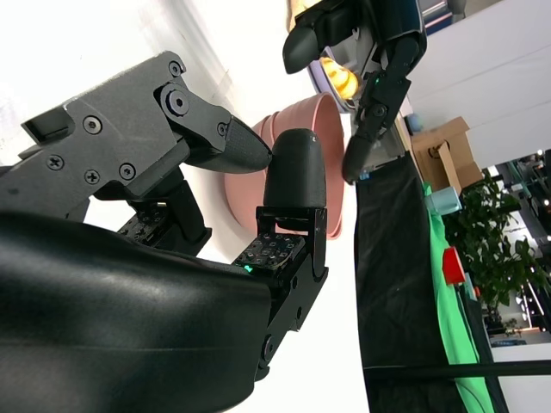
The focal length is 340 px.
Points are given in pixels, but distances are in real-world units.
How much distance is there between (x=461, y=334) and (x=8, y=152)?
36.59 inches

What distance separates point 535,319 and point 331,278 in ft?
16.984

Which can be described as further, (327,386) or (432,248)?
(432,248)

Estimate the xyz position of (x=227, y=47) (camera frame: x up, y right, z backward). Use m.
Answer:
(0.194, -0.060, -0.406)

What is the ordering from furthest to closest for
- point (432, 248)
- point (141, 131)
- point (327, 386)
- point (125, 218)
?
1. point (432, 248)
2. point (327, 386)
3. point (125, 218)
4. point (141, 131)

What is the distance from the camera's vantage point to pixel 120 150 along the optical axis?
0.076m

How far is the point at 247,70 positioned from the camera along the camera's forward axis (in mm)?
433

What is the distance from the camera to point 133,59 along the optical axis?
0.256 m

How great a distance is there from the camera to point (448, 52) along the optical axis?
6.235 feet

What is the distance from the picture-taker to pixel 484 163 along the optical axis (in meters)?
2.232

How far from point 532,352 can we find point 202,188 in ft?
6.794

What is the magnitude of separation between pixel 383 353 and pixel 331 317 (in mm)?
461

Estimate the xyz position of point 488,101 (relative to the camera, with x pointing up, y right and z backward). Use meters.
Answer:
(0.646, 1.265, -2.016)

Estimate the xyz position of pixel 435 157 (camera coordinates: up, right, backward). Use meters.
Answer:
(0.287, 0.875, -1.880)

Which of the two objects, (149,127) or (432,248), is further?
(432,248)

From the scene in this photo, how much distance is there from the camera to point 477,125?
2.099m

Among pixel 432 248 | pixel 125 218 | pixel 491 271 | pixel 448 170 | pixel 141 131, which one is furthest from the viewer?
pixel 491 271

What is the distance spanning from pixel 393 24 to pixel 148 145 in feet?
0.834

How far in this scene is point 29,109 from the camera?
172mm

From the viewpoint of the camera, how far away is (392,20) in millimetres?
264

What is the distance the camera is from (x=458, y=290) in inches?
40.01

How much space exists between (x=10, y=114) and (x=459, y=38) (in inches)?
87.81

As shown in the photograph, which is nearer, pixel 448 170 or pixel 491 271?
pixel 448 170
